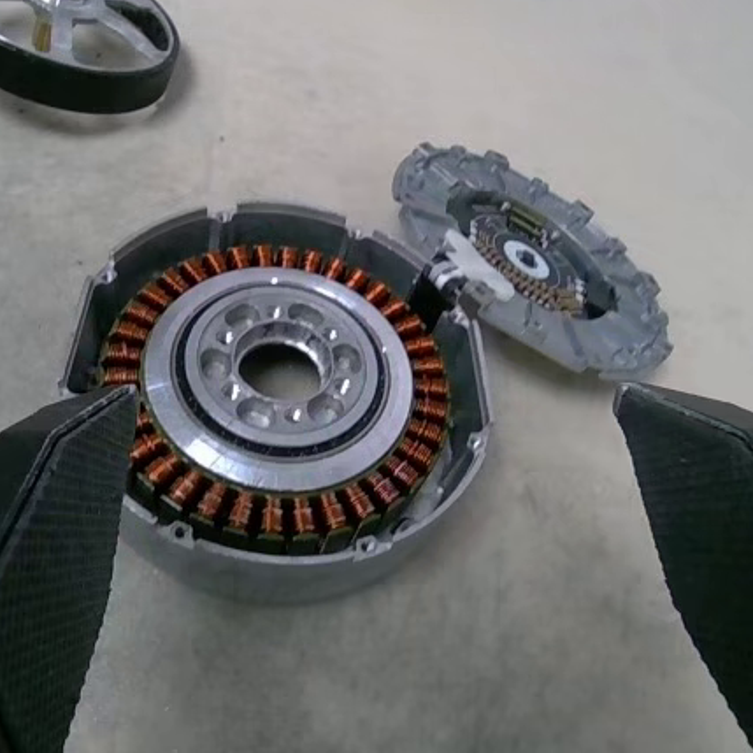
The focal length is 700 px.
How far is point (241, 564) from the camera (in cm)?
12.7
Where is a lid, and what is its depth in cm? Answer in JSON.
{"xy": [536, 269], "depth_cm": 20.2}
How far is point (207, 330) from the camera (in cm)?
15.4
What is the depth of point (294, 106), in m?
0.249
